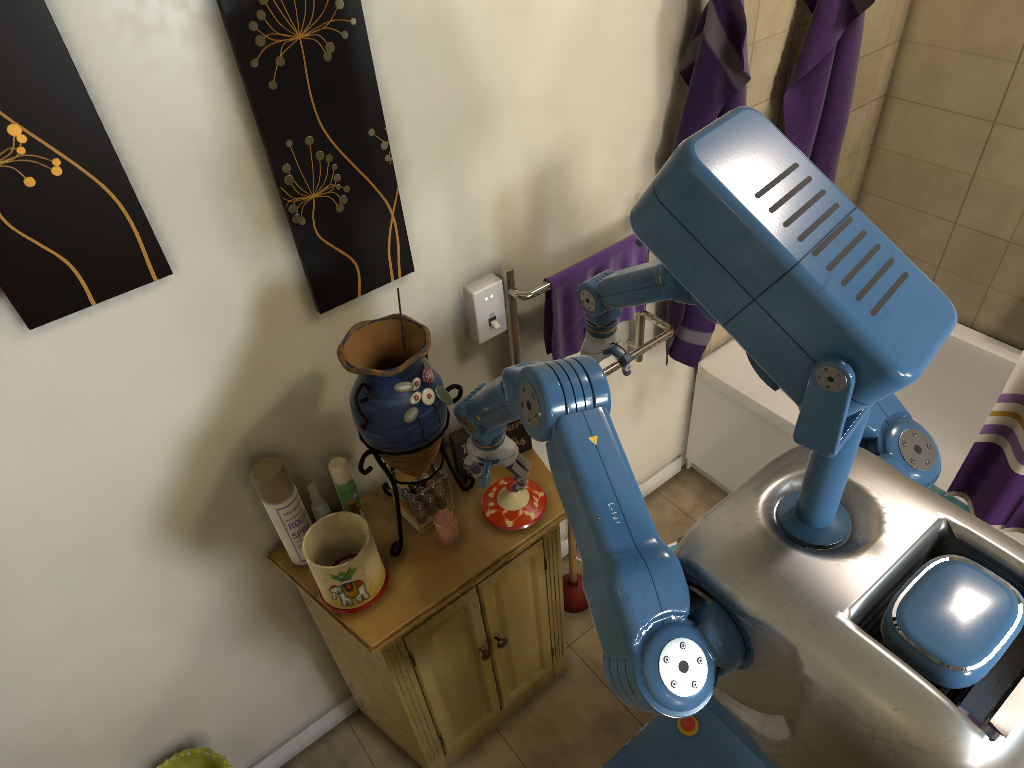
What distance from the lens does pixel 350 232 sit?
1.17 meters

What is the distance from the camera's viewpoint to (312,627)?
1.66 m

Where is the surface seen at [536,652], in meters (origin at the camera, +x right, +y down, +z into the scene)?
(0.063, 0.693, 1.798)

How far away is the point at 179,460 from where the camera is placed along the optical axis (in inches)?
47.37

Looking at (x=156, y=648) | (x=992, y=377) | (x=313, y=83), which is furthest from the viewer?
(x=992, y=377)

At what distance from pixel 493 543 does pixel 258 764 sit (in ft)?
3.15

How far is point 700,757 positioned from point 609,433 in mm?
1090

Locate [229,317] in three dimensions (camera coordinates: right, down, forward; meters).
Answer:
(-0.457, -0.108, 1.129)

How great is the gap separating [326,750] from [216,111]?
5.360 ft

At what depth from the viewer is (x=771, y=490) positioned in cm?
82.2

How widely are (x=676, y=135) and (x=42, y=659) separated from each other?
1.59 meters

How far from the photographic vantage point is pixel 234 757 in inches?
67.71

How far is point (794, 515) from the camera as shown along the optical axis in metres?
0.79

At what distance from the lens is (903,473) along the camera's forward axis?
88.8cm

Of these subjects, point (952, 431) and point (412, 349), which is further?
point (952, 431)

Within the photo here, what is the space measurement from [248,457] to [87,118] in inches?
24.96

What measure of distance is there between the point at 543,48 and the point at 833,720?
1.12 m

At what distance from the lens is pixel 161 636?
1377mm

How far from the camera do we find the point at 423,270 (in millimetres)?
1328

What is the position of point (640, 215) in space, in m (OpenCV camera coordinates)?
(0.120, -0.157, 0.649)

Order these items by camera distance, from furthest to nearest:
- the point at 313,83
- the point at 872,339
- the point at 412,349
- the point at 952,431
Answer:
the point at 952,431
the point at 412,349
the point at 313,83
the point at 872,339

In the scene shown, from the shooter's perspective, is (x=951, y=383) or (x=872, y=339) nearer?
(x=872, y=339)
